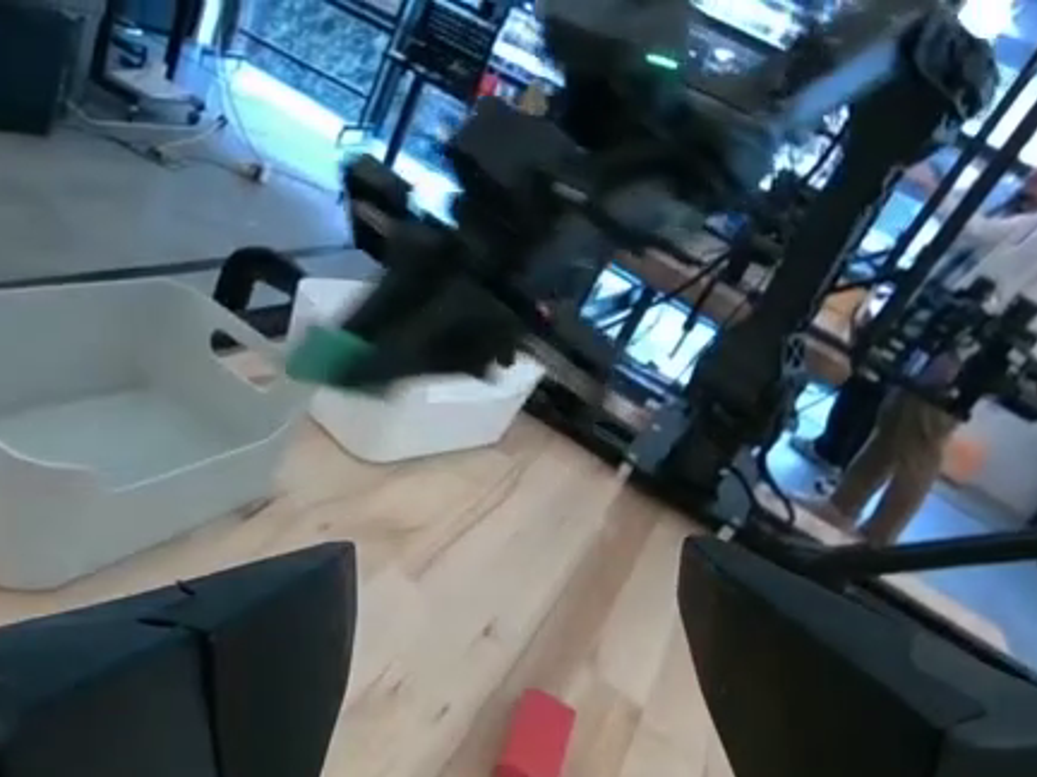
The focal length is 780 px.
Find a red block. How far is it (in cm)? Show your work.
Pixel: (526, 771)
Edge pixels: (508, 737), (564, 757)
Apparent span = √((564 - 508)² + (757 - 737)²) = 59 px
True span ≈ 3.1 cm
Depth = focal length × true span / apparent span = 780 × 3.1 / 59 = 41.0 cm
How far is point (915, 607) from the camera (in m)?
0.72
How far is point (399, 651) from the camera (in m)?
0.43
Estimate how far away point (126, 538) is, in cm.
38.2
